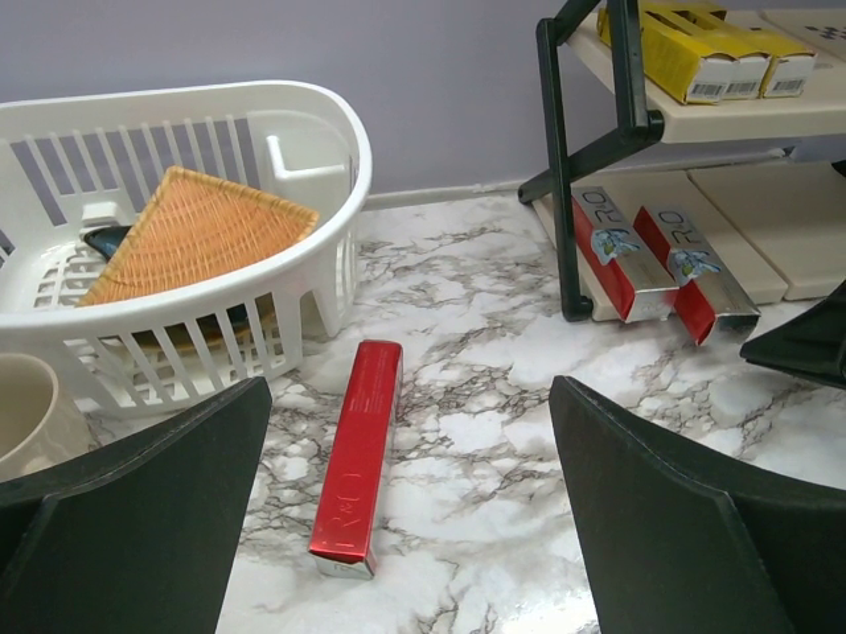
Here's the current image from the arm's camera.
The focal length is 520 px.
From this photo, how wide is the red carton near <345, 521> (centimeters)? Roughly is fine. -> 4 centimeters
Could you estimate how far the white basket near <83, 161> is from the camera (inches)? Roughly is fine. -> 22 inches
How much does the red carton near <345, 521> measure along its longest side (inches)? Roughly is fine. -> 7 inches
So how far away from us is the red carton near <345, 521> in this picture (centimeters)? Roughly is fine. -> 36 centimeters
